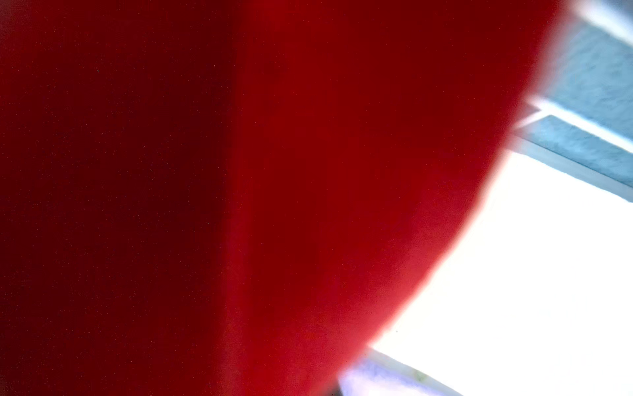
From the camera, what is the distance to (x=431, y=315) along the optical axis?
0.114m

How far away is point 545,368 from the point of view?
12.3cm

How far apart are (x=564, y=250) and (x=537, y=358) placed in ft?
0.204

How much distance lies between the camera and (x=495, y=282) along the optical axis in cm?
12.3

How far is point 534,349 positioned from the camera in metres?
0.123

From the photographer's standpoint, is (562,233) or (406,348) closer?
(406,348)

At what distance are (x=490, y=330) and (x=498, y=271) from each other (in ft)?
0.099

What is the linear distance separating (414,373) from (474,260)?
64 millimetres

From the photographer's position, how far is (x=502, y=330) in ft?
0.396

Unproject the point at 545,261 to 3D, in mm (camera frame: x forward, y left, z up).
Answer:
(131, -140, -27)

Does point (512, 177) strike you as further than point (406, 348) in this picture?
Yes

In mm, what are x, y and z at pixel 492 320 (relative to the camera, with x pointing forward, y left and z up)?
(120, -100, -55)

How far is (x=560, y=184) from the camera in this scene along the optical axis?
0.139 metres

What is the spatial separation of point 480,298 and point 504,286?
0.057ft

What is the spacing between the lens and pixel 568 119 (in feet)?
0.423

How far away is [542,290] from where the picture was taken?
5.05 inches

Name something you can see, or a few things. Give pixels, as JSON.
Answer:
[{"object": "red t-shirt", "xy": [240, 172]}]
